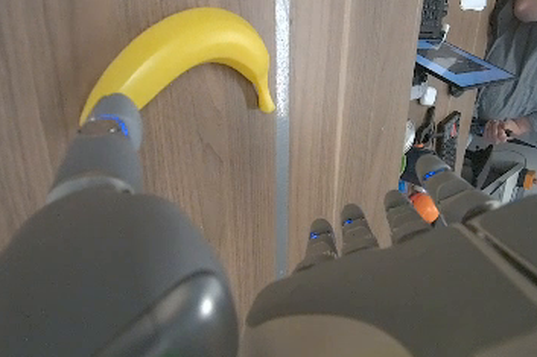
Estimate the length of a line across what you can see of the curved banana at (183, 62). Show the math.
Actual size ≈ 12.8 cm
Edges: (108, 68), (267, 57)
Size in the image = sqrt((267 - 108)^2 + (68 - 57)^2) = 159 px
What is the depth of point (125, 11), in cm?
23.5
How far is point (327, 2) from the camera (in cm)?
36.4
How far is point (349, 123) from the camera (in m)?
0.444
